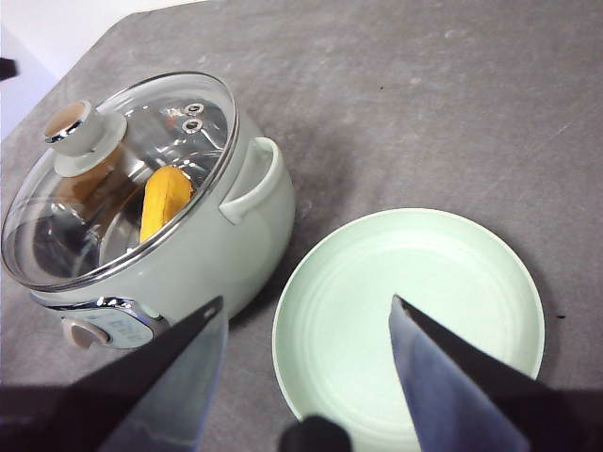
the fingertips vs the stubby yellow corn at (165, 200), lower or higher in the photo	lower
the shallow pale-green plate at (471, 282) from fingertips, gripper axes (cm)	right: 12.6, then down: 8.9, then forward: 17.6
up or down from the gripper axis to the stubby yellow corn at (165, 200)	down
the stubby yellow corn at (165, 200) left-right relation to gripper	left
